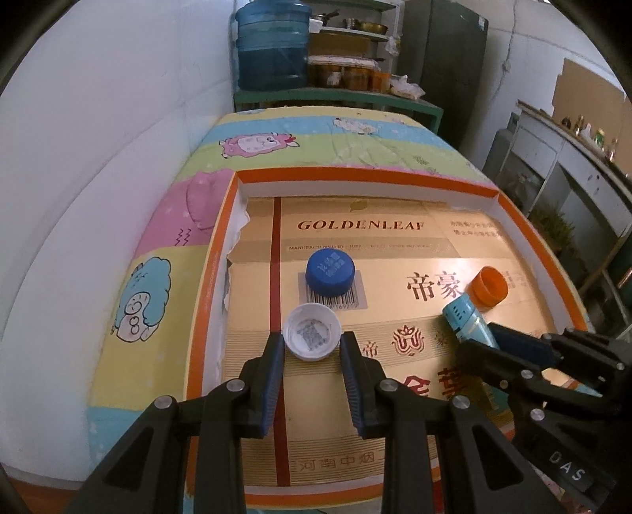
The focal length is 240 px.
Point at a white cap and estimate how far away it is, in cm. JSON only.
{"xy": [312, 331], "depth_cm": 13.0}
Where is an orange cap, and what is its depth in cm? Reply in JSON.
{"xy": [490, 288], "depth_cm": 15.3}
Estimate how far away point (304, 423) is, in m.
0.105
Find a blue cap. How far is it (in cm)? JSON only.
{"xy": [330, 273], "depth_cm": 14.1}
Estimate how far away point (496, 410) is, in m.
0.101
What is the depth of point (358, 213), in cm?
20.6
